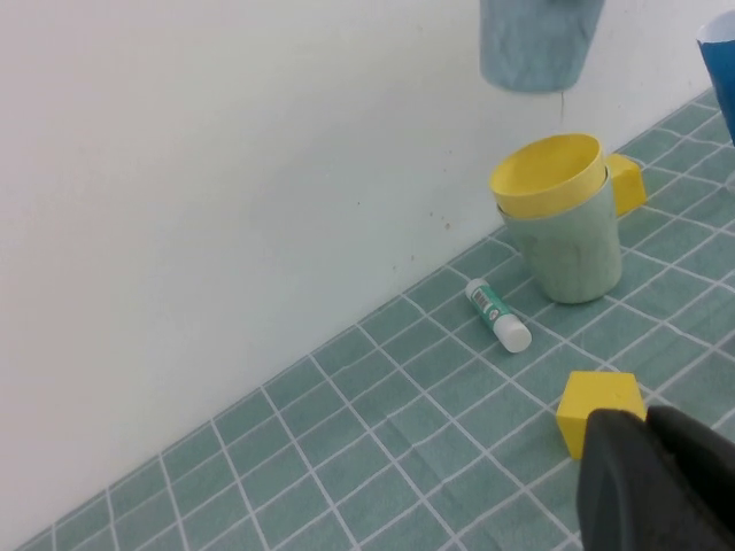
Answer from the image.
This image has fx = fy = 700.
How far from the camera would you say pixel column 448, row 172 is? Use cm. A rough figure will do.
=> 62 centimetres or so.
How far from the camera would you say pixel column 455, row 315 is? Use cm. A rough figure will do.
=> 58 centimetres or so.
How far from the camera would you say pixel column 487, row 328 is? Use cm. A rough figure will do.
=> 55 centimetres or so.
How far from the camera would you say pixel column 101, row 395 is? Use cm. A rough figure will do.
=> 56 centimetres or so.
